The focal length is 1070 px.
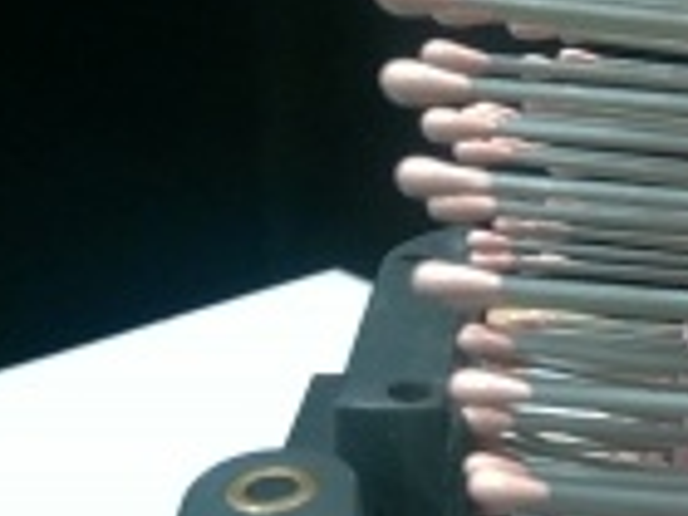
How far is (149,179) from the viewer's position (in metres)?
1.39

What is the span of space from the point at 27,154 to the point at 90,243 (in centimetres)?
13.5

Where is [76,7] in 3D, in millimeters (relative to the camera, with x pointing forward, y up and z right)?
(1284, 286, -297)

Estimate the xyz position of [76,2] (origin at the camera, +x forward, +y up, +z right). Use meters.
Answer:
(1.282, 0.291, -0.296)

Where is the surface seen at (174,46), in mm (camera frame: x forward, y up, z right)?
(1365, 260, -200)

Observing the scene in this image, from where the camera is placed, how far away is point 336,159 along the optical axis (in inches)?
60.46

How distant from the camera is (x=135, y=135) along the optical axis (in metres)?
1.37

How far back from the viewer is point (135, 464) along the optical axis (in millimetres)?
502

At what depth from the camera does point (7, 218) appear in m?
1.30

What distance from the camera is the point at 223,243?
1477 millimetres

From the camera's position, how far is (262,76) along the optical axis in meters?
1.44

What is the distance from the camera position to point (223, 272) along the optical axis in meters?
1.49

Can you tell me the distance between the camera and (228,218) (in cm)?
147.0
